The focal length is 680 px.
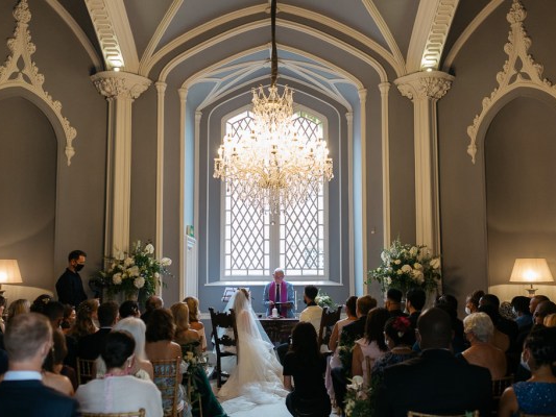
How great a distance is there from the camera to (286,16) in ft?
36.2

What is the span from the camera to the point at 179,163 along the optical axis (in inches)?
440

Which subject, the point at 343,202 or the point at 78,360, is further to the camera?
the point at 343,202

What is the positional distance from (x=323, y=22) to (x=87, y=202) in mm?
4678

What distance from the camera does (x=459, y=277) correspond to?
9876 mm

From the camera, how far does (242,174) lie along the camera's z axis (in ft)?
33.9

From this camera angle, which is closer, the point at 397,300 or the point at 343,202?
the point at 397,300

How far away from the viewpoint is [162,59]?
10.7m

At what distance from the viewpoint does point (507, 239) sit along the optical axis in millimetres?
9863

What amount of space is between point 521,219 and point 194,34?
5.75m

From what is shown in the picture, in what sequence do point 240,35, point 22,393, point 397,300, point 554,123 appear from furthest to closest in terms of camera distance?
point 240,35 → point 554,123 → point 397,300 → point 22,393

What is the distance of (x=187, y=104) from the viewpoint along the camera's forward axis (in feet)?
41.1

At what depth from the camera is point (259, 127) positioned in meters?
10.2

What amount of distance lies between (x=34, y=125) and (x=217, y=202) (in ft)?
16.2

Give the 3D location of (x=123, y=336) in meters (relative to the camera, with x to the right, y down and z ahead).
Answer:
(-0.78, 0.65, 3.44)

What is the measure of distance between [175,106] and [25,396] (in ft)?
29.4

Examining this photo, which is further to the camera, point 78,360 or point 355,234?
point 355,234

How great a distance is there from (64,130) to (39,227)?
1.44 m

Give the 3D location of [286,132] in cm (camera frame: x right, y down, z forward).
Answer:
(13, -114, 1018)

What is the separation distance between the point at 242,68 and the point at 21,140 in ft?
15.4

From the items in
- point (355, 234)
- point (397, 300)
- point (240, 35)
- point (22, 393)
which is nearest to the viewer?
point (22, 393)

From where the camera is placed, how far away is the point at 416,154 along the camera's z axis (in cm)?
1024

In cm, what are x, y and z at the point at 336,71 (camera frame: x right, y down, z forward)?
(100, -235, 1159)
